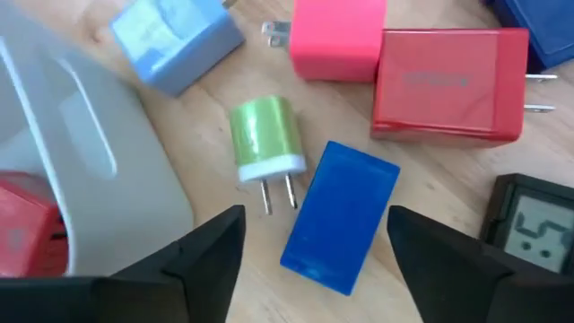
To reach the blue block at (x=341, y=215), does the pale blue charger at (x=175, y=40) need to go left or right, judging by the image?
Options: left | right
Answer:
right
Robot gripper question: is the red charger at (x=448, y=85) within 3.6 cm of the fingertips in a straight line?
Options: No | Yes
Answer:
No
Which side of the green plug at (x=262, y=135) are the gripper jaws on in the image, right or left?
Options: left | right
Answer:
right
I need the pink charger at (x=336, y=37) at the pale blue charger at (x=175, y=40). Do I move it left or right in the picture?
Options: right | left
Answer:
left
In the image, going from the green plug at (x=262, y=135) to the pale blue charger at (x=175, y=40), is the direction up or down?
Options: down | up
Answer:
up
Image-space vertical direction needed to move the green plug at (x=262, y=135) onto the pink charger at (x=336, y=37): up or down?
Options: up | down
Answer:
up
